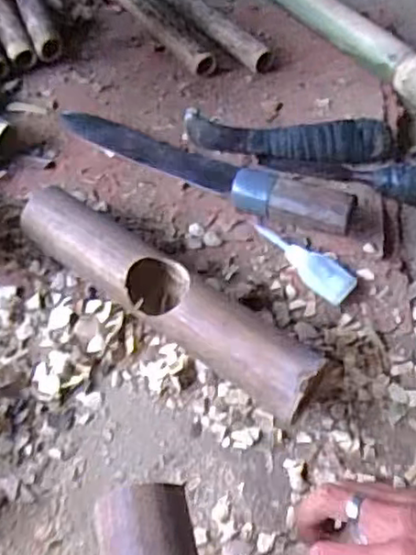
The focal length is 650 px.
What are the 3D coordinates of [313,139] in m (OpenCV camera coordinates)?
(0.102, -0.133, 0.627)

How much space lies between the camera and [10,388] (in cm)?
49.3

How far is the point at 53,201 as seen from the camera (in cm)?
53.7

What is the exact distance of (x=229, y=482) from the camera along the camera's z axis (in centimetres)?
47.9

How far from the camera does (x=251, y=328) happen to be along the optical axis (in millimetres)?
471

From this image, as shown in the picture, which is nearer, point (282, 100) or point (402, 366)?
point (402, 366)

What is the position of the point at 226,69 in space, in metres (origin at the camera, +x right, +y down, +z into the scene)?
(0.021, -0.234, 0.720)

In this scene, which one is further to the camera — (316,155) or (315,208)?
(316,155)

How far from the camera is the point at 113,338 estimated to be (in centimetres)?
52.6

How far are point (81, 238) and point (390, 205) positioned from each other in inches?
11.66

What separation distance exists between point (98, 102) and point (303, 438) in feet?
1.329

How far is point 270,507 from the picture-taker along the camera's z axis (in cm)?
47.0

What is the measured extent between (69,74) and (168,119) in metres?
0.132

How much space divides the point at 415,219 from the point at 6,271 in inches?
14.82

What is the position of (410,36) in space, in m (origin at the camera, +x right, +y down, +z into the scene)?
(0.240, -0.285, 0.766)

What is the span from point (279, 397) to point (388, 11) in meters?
0.553

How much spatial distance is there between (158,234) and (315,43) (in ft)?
1.109

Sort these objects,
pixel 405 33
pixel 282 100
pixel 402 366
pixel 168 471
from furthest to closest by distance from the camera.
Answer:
pixel 405 33 > pixel 282 100 > pixel 402 366 > pixel 168 471

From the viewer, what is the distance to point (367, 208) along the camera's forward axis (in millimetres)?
621

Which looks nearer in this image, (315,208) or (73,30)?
(315,208)

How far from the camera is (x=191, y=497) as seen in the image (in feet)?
1.550

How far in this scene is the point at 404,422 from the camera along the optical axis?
20.15 inches

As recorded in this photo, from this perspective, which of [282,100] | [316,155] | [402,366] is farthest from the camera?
[282,100]
